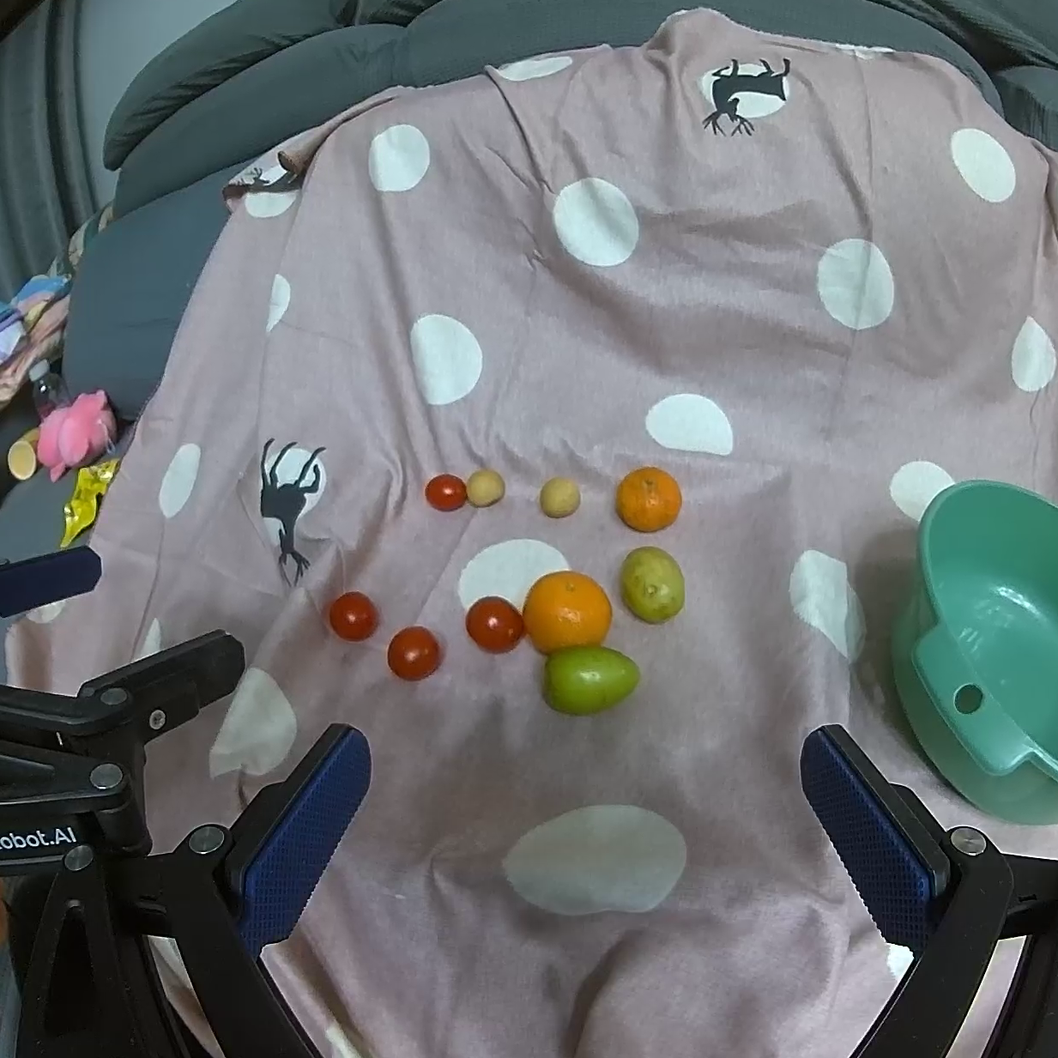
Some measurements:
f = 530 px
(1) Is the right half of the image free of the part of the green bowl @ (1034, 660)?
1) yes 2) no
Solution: 2
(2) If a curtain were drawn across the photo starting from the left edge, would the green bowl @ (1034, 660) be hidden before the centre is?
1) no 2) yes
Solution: 1
